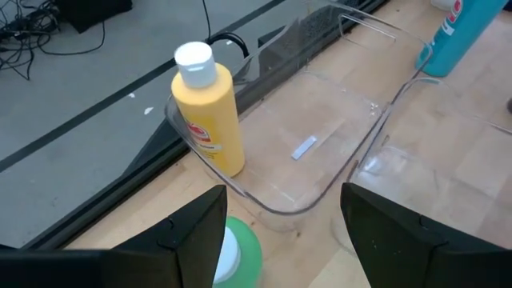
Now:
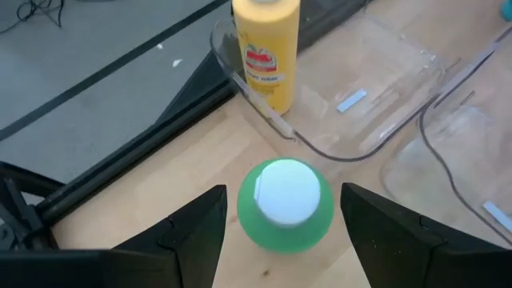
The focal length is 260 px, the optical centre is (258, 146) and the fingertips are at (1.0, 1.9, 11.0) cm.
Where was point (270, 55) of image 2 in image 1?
[202, 129]
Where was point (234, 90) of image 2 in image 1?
[190, 146]
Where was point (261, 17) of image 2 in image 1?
[194, 101]
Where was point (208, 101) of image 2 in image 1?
[166, 156]
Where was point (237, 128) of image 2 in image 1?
[194, 181]
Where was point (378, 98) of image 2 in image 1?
[326, 143]
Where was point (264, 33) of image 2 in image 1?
[196, 112]
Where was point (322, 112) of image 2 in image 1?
[277, 162]
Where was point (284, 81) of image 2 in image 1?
[221, 150]
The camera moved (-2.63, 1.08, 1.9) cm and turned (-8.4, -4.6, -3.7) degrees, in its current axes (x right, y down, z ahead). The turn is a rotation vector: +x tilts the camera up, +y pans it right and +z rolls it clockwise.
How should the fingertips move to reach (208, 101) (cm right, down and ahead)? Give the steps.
Same point in image 1: (166, 156)
Lens distortion: small
Corrected for the turn = (166, 156) rotated by (8.4, 4.6, 3.7) degrees = (189, 113)
Disparity in x = 189 − 208 = -19 px
Pixels from centre = 189 − 258 = -69 px
Depth = (focal length × move right − pixels from centre × move ahead) ÷ disparity = (260 × (-2.63) − (-69) × 1.9) ÷ (-19) = (-683.8 − (-131.1)) ÷ (-19) = -552.7 ÷ (-19) = 29.1 cm
Right of the camera = (x − centre x) × depth ÷ focal length = (208 − 258) × 29.1 ÷ 260 = -5.6 cm
Down from the camera = (y − centre y) × depth ÷ focal length = (101 − 146) × 29.1 ÷ 260 = -5.0 cm
From the fingertips = (right, down, depth) − fingertips = (-5.6, -5.0, 29.1) − (1.0, 1.9, 11.0) = (-6.6, -6.9, 18.1) cm
Between the fingers? no
